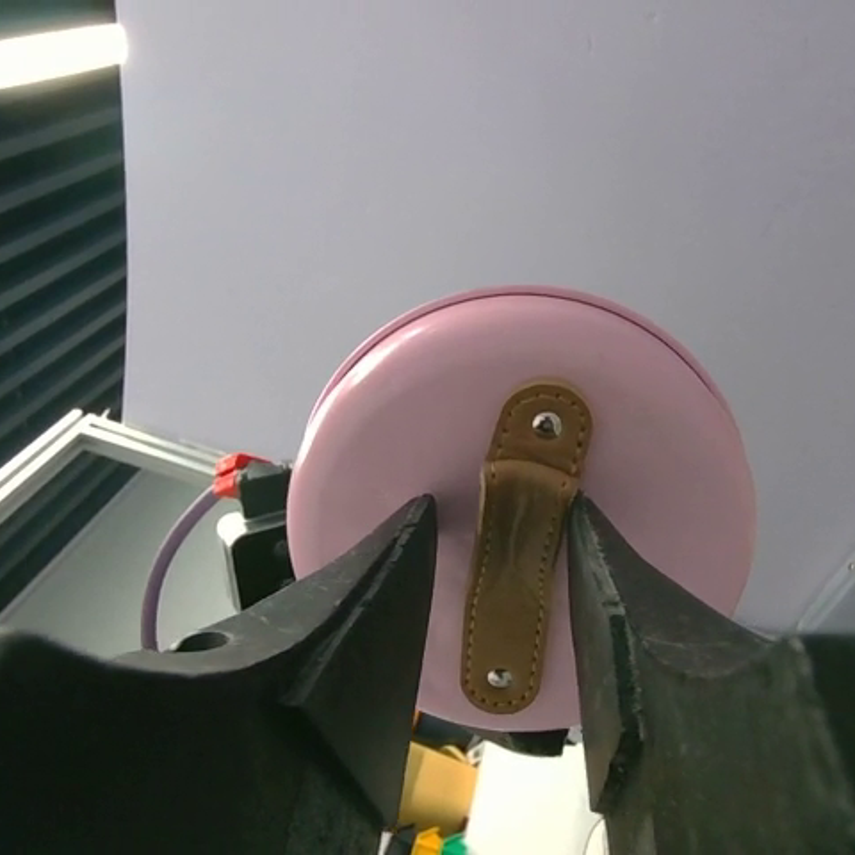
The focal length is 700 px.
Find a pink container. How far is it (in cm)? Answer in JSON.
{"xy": [407, 414], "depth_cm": 14.1}
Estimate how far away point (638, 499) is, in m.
0.147
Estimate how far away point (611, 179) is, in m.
0.606
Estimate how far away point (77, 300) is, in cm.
261.1
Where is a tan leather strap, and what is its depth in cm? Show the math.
Location: (540, 440)
Endpoints: (476, 536), (556, 553)
Size in pixels = √((556 - 476)² + (553 - 536)²) = 82 px
Physical size ≈ 1.7 cm
Distance = focal length × physical size / size in pixels = 700 × 1.7 / 82 = 14.5 cm
